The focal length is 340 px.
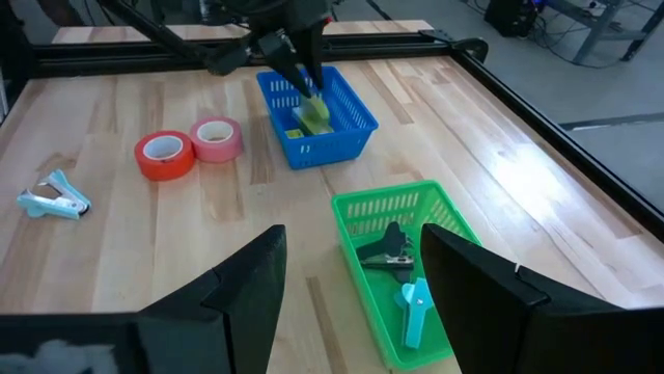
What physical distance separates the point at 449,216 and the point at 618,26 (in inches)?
154.74

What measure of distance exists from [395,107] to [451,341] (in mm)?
478

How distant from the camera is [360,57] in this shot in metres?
0.634

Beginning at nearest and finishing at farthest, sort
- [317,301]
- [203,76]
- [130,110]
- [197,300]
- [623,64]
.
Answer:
[197,300] < [317,301] < [130,110] < [203,76] < [623,64]

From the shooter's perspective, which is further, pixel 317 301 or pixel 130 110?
pixel 130 110

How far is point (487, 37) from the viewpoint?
311.4 centimetres

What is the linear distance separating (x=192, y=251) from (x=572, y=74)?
11.073 ft

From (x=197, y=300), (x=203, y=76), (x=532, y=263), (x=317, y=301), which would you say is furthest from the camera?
(x=203, y=76)

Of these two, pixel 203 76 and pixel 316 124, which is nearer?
pixel 316 124

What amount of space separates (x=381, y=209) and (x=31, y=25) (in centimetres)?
57.9

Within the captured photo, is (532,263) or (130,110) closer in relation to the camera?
(532,263)

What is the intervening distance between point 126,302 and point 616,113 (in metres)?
3.110

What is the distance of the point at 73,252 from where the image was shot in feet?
1.004

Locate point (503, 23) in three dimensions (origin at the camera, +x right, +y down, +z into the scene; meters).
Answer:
(1.674, -1.567, 3.239)

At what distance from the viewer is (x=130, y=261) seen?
1.004ft

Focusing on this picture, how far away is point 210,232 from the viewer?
337 millimetres

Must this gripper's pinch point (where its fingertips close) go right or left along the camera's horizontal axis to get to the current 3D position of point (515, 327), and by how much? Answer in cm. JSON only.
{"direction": "right", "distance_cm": 2.4}

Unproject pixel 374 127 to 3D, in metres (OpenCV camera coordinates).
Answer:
(0.050, -0.067, 0.391)

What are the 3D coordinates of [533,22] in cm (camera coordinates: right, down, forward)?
(193.2, -155.0, 318.0)

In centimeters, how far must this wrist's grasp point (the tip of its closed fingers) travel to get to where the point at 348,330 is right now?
20.2

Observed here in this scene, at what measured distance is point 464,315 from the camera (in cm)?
8.1

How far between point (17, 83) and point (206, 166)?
327 mm

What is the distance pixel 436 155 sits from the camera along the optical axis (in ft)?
1.504

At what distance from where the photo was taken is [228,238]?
33.4cm

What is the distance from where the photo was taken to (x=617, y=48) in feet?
10.641

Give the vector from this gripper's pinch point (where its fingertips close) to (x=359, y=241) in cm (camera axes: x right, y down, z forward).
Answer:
(1.9, 3.8, 23.4)

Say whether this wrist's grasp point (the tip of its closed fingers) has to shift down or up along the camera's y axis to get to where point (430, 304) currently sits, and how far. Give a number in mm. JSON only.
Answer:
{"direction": "down", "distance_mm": 75}
